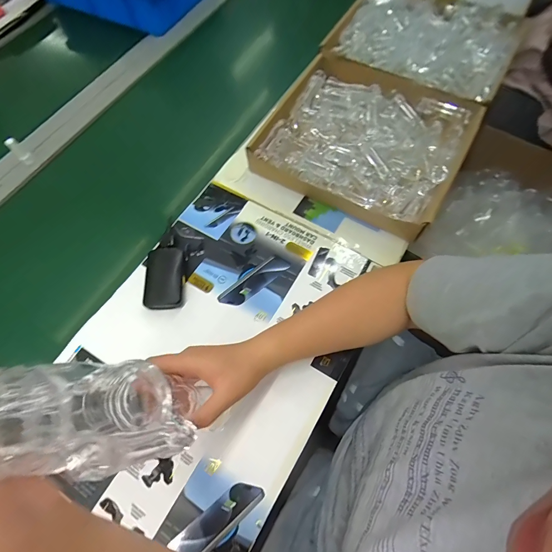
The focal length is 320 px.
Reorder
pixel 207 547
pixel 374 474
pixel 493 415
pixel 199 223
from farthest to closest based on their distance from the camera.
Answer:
pixel 199 223
pixel 207 547
pixel 374 474
pixel 493 415

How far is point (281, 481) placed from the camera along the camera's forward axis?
37.1 cm

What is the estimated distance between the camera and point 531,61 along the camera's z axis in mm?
677

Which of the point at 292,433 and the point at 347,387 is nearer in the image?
the point at 292,433

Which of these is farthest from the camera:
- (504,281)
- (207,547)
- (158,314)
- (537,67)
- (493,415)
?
(537,67)

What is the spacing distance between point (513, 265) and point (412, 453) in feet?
0.631

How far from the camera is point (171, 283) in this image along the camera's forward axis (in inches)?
17.98

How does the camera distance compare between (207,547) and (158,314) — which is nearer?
(207,547)

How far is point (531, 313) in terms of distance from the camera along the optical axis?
0.799ft

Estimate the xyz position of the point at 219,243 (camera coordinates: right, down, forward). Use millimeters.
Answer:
(-89, -51, 500)

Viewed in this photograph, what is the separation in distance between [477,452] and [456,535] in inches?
2.21

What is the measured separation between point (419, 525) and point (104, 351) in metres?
0.402

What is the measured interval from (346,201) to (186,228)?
0.257 meters

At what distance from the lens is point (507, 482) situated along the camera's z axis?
20.7 cm

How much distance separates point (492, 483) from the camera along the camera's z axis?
215 millimetres

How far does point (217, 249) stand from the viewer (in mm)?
496

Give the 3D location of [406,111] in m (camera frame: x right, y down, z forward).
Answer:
(0.230, -0.291, 0.560)

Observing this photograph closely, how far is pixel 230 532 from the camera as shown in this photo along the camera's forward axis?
351 mm

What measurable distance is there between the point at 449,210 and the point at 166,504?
2.399 ft

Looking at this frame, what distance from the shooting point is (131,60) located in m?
0.685

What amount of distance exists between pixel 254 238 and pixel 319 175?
14.1cm

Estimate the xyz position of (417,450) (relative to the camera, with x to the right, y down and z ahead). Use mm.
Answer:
(126, 156, 284)
